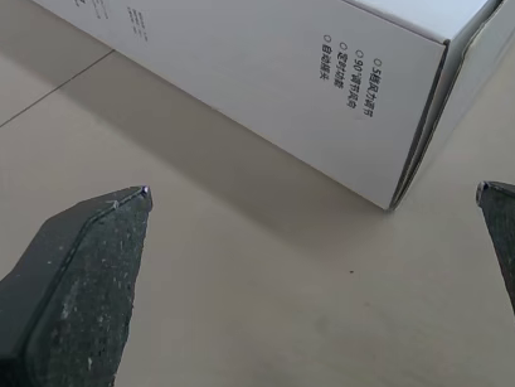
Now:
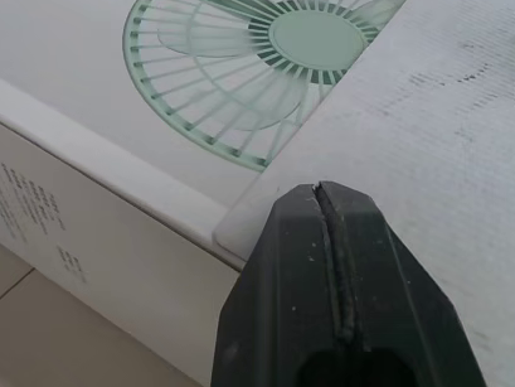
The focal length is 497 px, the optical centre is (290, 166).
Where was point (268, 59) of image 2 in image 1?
out of view
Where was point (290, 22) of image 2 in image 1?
out of view
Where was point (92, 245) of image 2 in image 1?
out of view
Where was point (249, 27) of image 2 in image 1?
out of view
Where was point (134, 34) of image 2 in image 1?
out of view
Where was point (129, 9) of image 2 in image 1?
out of view
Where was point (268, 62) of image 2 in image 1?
out of view
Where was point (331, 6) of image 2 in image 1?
out of view
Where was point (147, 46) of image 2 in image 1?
out of view
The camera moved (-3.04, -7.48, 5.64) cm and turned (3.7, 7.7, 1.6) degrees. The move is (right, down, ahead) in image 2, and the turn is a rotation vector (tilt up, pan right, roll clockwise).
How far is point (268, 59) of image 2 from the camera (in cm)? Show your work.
Match in image 1: out of view, so can't triangulate
Depth ≈ 14.2 cm
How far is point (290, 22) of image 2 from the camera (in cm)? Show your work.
Match in image 1: out of view, so can't triangulate
Depth ≈ 15.6 cm
